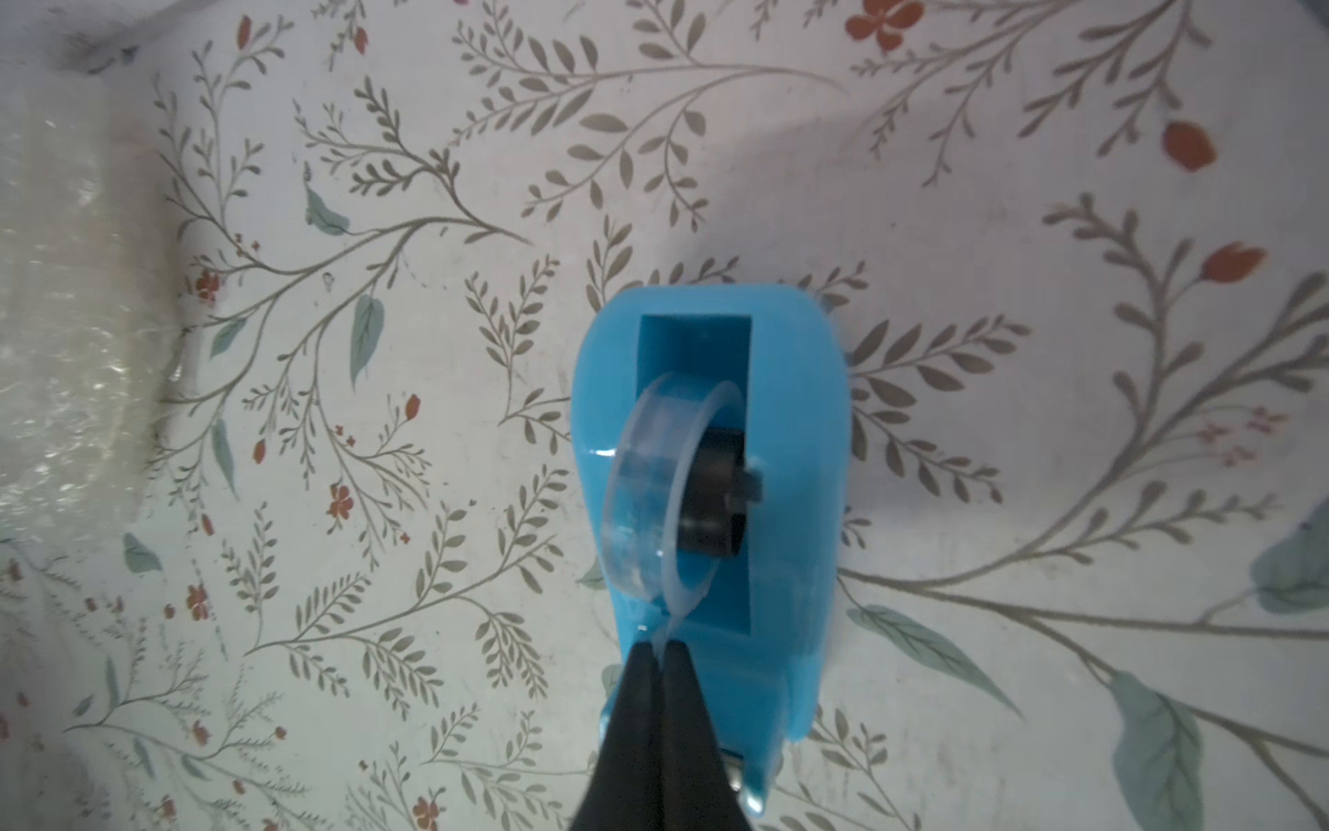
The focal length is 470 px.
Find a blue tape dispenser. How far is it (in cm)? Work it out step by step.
Pixel: (713, 382)
Edges: (599, 557), (836, 556)
Size in the image = √((836 − 599)² + (557 − 556)²) = 237 px
True size ≈ 4.6 cm
Depth = focal length × true size ÷ size in the image = 470 × 4.6 ÷ 237 = 9.1 cm
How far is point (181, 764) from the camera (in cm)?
22.6
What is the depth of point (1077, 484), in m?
0.102
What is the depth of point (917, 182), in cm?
10.8
